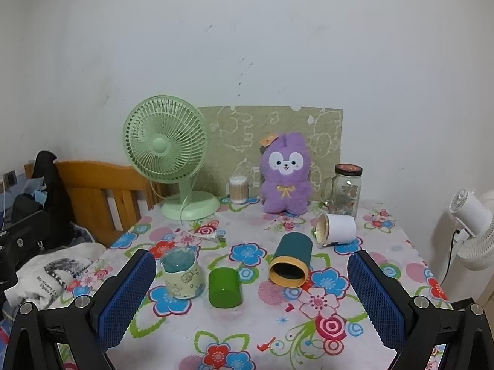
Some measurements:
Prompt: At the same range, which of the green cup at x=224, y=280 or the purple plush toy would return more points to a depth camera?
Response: the purple plush toy

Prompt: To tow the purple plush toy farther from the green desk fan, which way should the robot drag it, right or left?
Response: right

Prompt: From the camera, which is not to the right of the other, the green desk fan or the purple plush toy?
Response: the green desk fan

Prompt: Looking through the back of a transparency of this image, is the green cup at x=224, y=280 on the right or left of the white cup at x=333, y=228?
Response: right

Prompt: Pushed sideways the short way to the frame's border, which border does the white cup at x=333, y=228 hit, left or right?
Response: right

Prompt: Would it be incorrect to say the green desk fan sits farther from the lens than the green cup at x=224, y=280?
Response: no

